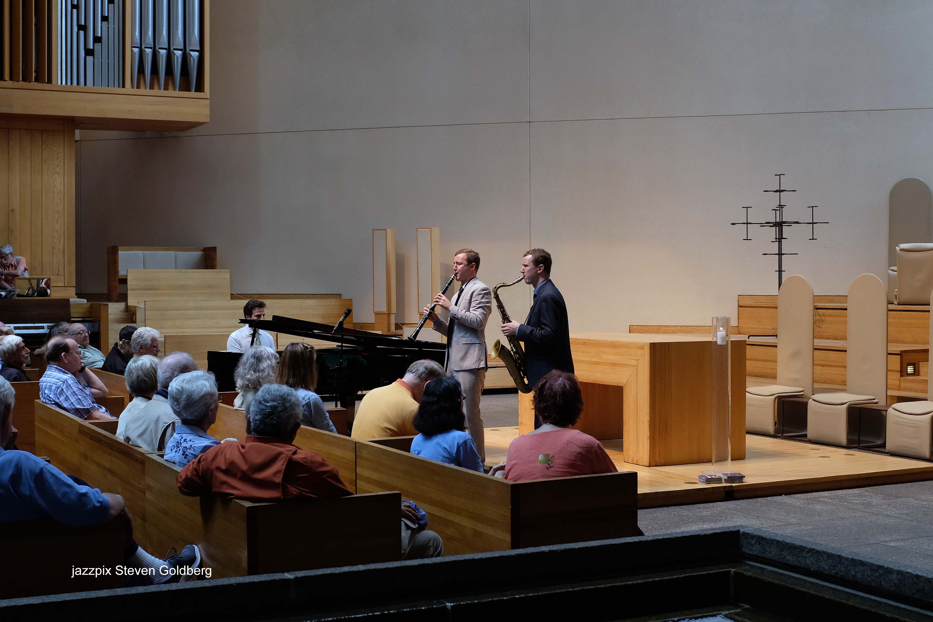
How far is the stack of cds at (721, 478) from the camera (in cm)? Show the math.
Edges: (697, 478), (745, 477)
Actual span ≈ 25.0 cm
Span in pixels = sqrt((745 - 697)^2 + (478 - 477)^2) = 48 px
Focal length ≈ 920 px
Depth = focal length * actual span / span in pixels = 920 * 25.0 / 48 = 479.2 cm
